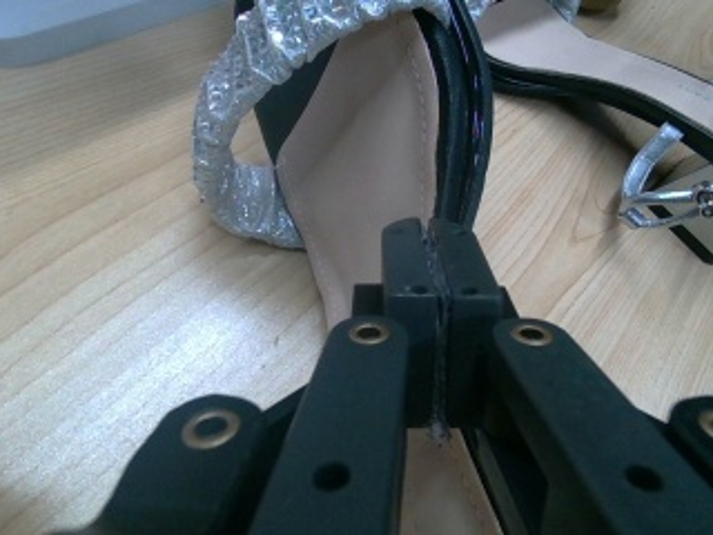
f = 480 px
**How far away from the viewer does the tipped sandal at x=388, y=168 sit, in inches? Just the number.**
5.3

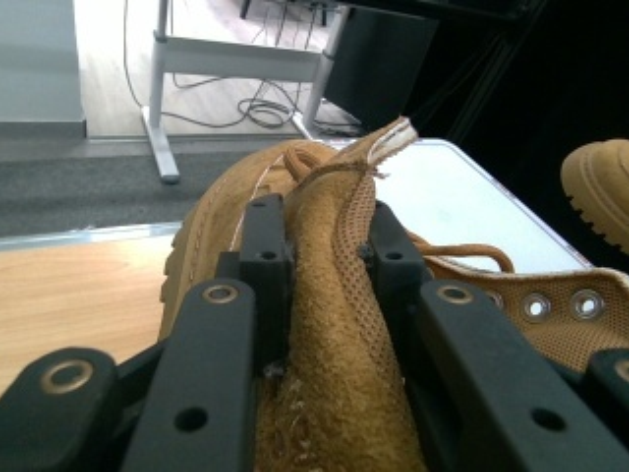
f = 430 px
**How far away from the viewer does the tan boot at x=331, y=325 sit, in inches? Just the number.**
3.2

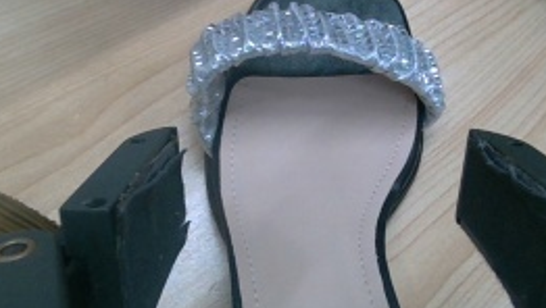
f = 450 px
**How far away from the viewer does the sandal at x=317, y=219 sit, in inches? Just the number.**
5.9

